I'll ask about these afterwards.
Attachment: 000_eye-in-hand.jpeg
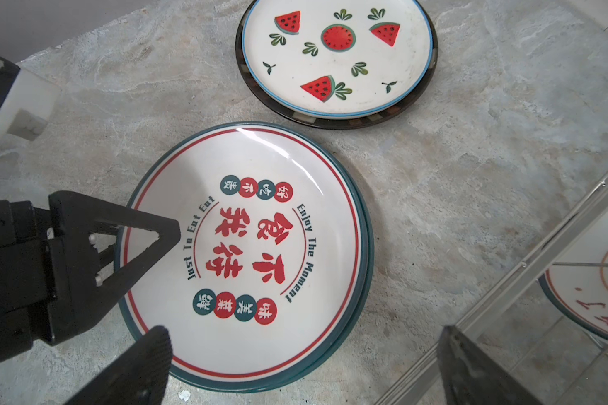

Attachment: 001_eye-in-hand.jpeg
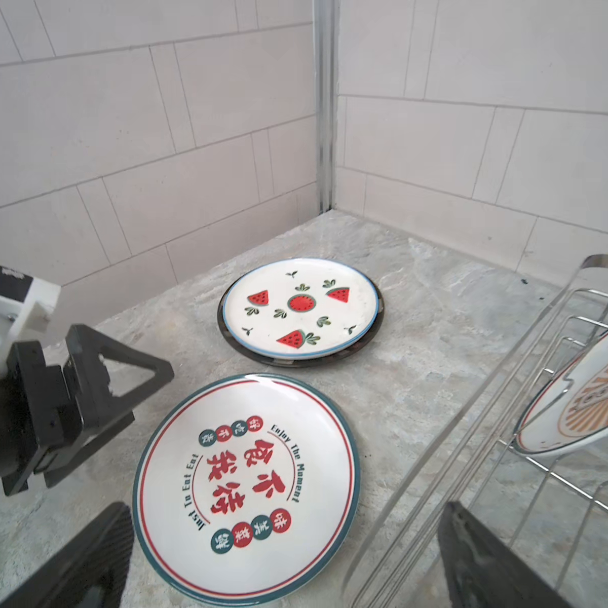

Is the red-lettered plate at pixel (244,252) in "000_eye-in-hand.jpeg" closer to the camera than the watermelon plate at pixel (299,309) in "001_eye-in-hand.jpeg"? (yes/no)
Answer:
Yes
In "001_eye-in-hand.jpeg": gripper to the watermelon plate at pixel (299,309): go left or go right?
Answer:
Right
